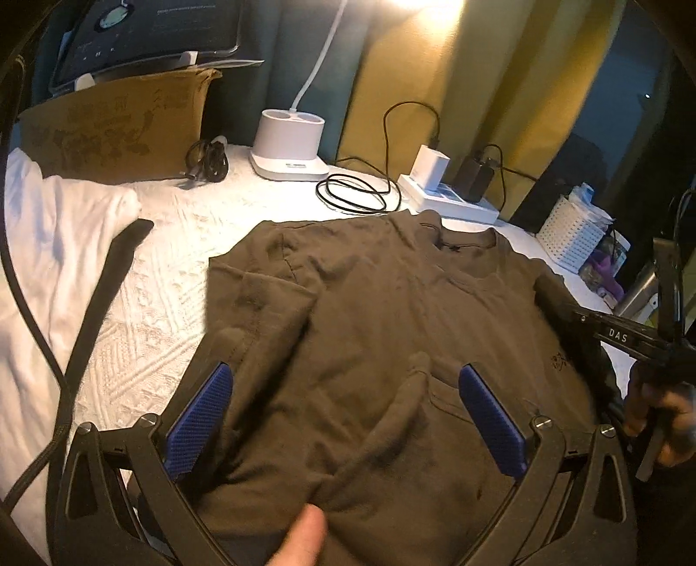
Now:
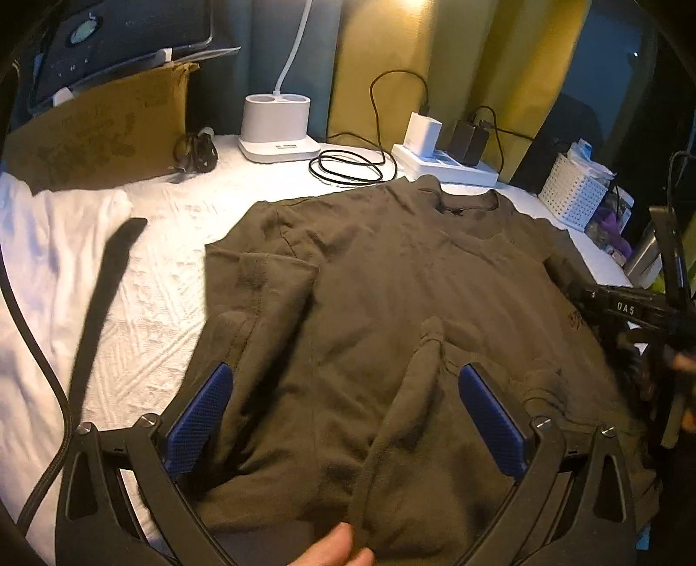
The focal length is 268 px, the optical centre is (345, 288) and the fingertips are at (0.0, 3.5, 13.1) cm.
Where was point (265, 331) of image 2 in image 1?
[261, 351]
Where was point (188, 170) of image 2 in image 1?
[198, 178]
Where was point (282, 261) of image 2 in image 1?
[284, 286]
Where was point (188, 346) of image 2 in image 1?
[185, 356]
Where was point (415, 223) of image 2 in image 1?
[413, 257]
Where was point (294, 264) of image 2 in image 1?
[295, 290]
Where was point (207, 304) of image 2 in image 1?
[207, 318]
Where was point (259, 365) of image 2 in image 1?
[253, 383]
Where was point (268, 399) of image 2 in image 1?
[259, 416]
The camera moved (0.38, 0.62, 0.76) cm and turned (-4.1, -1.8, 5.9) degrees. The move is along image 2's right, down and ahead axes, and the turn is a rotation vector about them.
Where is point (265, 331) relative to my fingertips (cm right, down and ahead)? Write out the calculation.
In image 1: (261, 351)
Lens distortion: too large to triangulate
Depth ≈ 12.0 cm
Right of the camera ≈ -3.7 cm
Down from the camera ≈ 2.1 cm
From the fingertips = (right, down, depth) - fingertips = (-3.7, 2.1, 12.0) - (0.0, 3.5, 13.1) = (-3.7, -1.4, -1.1) cm
Between the fingers? maybe
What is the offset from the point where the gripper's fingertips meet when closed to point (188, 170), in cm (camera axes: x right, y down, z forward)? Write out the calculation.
In image 1: (198, 178)
Lens distortion: too large to triangulate
Depth ≈ 24.3 cm
Right of the camera ≈ -17.8 cm
Down from the camera ≈ -13.2 cm
From the fingertips = (right, down, depth) - fingertips = (-17.8, -13.2, 24.3) - (0.0, 3.5, 13.1) = (-17.8, -16.7, 11.2) cm
Between the fingers? no
